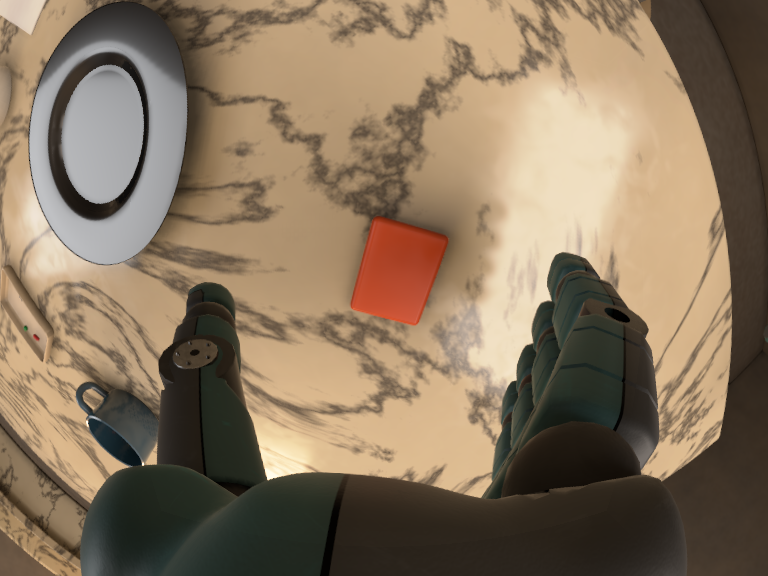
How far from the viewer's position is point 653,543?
2.1 cm

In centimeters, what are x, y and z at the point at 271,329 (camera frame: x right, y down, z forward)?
(-9.6, 3.5, 26.8)

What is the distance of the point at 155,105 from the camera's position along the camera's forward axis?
175 millimetres

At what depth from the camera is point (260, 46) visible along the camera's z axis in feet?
0.566

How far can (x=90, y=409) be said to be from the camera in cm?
28.4

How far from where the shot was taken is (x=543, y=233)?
222 millimetres

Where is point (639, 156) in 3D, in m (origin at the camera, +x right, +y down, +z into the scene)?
(0.200, -0.103, 0.188)

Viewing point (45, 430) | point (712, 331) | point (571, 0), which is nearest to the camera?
point (571, 0)

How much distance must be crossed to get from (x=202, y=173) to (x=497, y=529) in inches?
10.36

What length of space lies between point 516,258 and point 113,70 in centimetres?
37.0

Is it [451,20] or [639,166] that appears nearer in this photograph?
[451,20]

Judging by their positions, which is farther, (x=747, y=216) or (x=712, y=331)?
(x=747, y=216)

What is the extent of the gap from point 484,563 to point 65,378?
0.627 meters

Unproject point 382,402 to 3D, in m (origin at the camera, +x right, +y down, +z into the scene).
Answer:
(-0.001, 0.108, 0.298)

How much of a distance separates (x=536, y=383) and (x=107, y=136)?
0.353m

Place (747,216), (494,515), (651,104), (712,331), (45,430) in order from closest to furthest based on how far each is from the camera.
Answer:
(494,515) < (651,104) < (712,331) < (45,430) < (747,216)

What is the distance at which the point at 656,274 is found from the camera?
229 millimetres

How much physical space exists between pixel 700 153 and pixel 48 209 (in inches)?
24.75

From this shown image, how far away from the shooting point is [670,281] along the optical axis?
230mm

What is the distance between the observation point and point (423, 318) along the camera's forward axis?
0.257m

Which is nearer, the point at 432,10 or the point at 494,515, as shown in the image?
the point at 494,515

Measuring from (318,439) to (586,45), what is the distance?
1.428 feet

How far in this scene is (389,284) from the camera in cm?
23.6
